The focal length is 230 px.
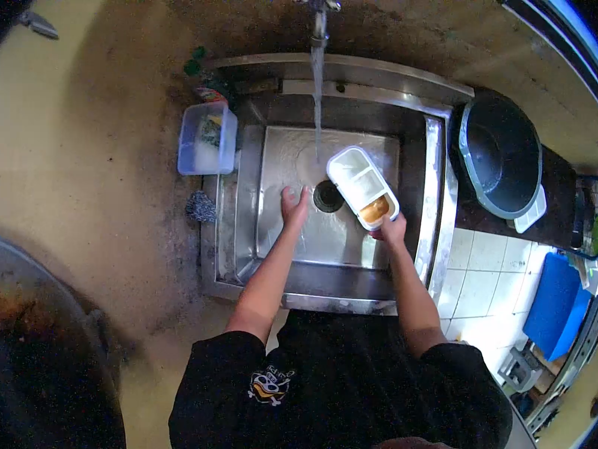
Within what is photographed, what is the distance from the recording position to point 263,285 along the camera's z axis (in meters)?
0.453

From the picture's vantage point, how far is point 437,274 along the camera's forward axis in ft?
1.728

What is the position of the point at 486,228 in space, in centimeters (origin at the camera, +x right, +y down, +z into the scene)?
(64.5, 0.7, 59.3)

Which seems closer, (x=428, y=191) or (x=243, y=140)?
(x=428, y=191)

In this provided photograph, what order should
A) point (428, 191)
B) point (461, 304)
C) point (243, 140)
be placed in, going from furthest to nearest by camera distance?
1. point (461, 304)
2. point (243, 140)
3. point (428, 191)

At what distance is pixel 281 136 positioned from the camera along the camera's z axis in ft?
2.479

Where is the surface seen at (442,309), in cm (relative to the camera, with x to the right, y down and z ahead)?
(97.7, 56.4, 125.0)

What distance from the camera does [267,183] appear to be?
0.779m

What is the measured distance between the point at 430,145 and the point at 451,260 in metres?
1.024

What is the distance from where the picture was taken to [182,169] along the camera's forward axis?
1.581 ft

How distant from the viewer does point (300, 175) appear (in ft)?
2.536

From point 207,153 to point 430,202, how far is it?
58.3 centimetres

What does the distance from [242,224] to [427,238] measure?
589mm

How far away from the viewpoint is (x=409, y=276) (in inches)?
18.55

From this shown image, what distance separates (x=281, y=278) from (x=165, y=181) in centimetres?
32.8

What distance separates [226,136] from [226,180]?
0.452ft

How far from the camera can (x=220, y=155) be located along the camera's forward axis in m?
0.454

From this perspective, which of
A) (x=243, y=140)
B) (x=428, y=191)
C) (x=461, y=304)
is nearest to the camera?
(x=428, y=191)

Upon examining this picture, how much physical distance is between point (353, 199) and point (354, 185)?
0.048 metres

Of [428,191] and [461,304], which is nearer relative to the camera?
[428,191]

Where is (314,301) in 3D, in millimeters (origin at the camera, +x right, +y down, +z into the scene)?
(40, 198, 570)

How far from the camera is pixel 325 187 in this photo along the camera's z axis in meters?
0.788
